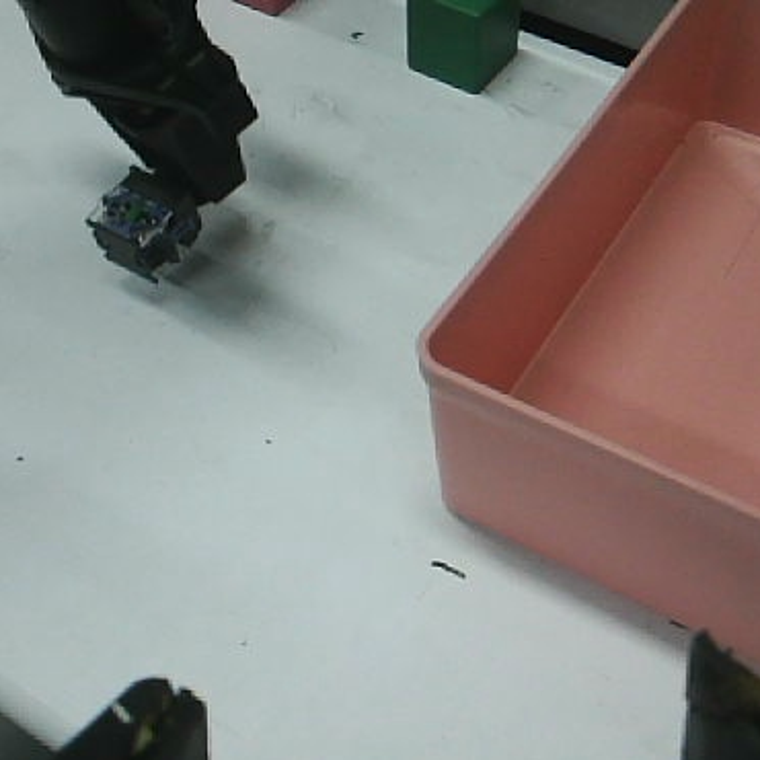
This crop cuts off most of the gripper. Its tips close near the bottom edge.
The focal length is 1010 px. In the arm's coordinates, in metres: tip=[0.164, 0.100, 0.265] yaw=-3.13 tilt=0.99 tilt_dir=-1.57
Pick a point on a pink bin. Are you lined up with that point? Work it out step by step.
Pink bin: pixel (756, 374)
Spot straight below the gripper: below the image
Offset right in the image ≈ 0.155 m
Offset up in the image ≈ 0.269 m
Image right, in the arm's axes = (cos(yaw), sin(yaw)) = (cos(-3.13), sin(-3.13)) = (-1.000, -0.012)
Image up, in the arm's axes = (-sin(yaw), cos(yaw)) = (0.012, -1.000)
Move = offset right · image right + offset up · image up = 0.155 · (-1.000, -0.012) + 0.269 · (0.012, -1.000) = (-0.152, -0.271) m
New position = tip + move = (0.164, 0.100) + (-0.152, -0.271) = (0.012, -0.171) m
Length of the move = √((-0.152)² + (-0.271)²) = 0.311 m
Lined up (within 0.02 m)? 0.311 ≥ 0.02, so no
